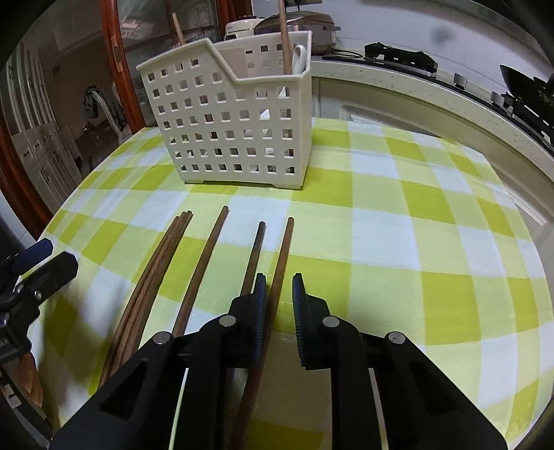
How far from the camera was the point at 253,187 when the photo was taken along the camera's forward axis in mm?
214

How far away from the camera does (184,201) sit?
0.21m

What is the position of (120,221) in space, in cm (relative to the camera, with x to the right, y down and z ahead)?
(-18.8, -0.9, 20.3)

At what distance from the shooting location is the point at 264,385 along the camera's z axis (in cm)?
9.8

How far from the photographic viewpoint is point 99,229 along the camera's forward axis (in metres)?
0.20

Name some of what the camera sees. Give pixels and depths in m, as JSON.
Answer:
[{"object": "white perforated utensil basket", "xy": [232, 125], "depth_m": 0.162}]

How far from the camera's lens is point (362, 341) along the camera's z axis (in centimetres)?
6.8

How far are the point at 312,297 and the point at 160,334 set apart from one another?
2.64 inches

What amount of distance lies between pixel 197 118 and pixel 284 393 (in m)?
0.21

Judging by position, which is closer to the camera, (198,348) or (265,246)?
(198,348)

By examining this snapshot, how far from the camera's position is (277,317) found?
126 millimetres

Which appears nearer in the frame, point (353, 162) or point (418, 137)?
point (353, 162)

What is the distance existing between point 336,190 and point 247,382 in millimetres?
177

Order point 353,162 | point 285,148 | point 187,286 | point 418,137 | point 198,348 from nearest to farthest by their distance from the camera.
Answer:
point 198,348 < point 187,286 < point 285,148 < point 353,162 < point 418,137

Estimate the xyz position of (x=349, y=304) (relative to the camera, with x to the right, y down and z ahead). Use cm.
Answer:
(4.6, 4.9, 12.7)

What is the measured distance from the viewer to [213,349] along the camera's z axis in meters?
0.06

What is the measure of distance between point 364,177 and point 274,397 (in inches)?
8.38

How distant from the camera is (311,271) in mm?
146
